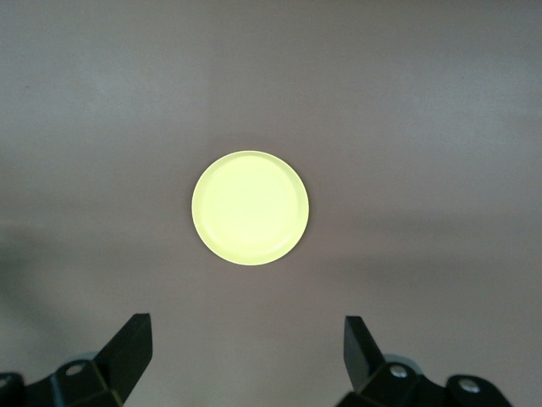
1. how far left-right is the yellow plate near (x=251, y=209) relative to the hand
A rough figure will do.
About 2cm to the left.
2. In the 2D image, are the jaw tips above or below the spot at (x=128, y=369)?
The jaw tips appear above the spot at (x=128, y=369) in the 2D image.
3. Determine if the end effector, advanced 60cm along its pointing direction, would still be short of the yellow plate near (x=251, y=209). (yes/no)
No
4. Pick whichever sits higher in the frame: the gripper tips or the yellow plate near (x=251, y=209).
The yellow plate near (x=251, y=209) is higher in the frame.
